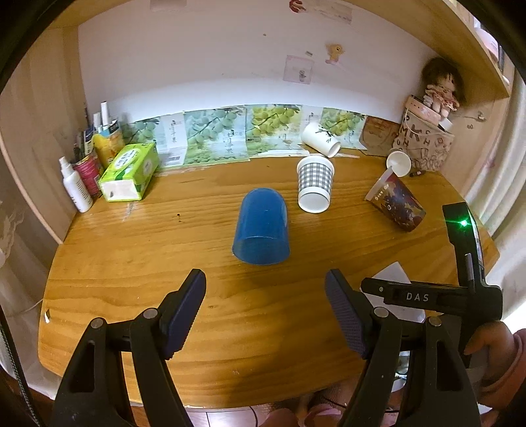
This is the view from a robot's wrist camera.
Operator: In the real world, how wide is the white bowl-like cup at 315,169? Use centimeters. Roughly is fine. Write numbers in words.
Robot: six centimetres
Operator: dist the printed cup at 388,194 to the white bowl-like cup at 315,169? Use centimeters. Roughly is fine. Write numbers in words.
Robot: fourteen centimetres
